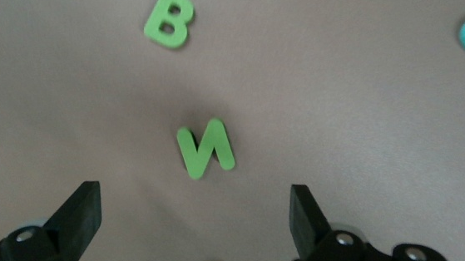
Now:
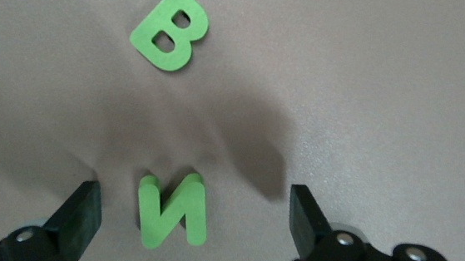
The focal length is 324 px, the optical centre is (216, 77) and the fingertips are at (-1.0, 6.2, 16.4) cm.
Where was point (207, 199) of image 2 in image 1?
[229, 135]
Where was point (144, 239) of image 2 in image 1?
[190, 172]
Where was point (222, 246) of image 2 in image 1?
[250, 168]
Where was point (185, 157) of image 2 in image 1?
[204, 108]
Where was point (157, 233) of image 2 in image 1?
[198, 166]
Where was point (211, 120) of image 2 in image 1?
[215, 78]
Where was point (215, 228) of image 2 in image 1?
[241, 155]
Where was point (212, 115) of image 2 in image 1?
[215, 74]
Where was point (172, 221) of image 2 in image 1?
[206, 154]
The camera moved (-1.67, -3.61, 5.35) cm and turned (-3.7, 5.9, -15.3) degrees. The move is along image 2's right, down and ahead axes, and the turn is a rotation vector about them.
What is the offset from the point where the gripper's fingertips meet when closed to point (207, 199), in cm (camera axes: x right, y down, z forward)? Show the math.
In image 1: (229, 135)
Lens distortion: small
Without the rotation = (229, 135) rotated by (3.7, -5.9, 15.3) degrees = (183, 111)
Shift in y = 111 - 199 = -88 px
Pixels from centre = 111 - 77 = 34 px
Depth = (focal length · move down - pixels from centre · move ahead) / shift = (324 · (-3.61) - 34 · 5.35) / (-88) = (-1169.64 - 181.9) / (-88) = -1351.54 / (-88) = 15.4 cm
Right of the camera = (x - centre x) · depth / focal length = (207 - 216) · 15.4 / 324 = -0.4 cm
Down from the camera = (y - centre y) · depth / focal length = (199 - 77) · 15.4 / 324 = 5.8 cm
From the fingertips = (right, down, depth) - fingertips = (-0.4, 5.8, 15.4) - (-1.0, 6.2, 16.4) = (0.6, -0.4, -1.0) cm
Would closing now pinch that exact spot? yes
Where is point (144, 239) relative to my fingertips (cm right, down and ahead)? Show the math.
In image 1: (190, 172)
Lens distortion: small
Without the rotation = (190, 172) rotated by (3.7, -5.9, 15.3) degrees = (136, 137)
Shift in y = 137 - 239 = -102 px
Pixels from centre = 137 - 77 = 60 px
Depth = (focal length · move down - pixels from centre · move ahead) / shift = (324 · (-3.61) - 60 · 5.35) / (-102) = (-1169.64 - 321) / (-102) = -1490.64 / (-102) = 14.6 cm
Right of the camera = (x - centre x) · depth / focal length = (144 - 216) · 14.6 / 324 = -3.2 cm
Down from the camera = (y - centre y) · depth / focal length = (239 - 77) · 14.6 / 324 = 7.3 cm
From the fingertips = (right, down, depth) - fingertips = (-3.2, 7.3, 14.6) - (-1.0, 6.2, 16.4) = (-2.2, 1.1, -1.8) cm
Would closing now pinch that exact spot? maybe
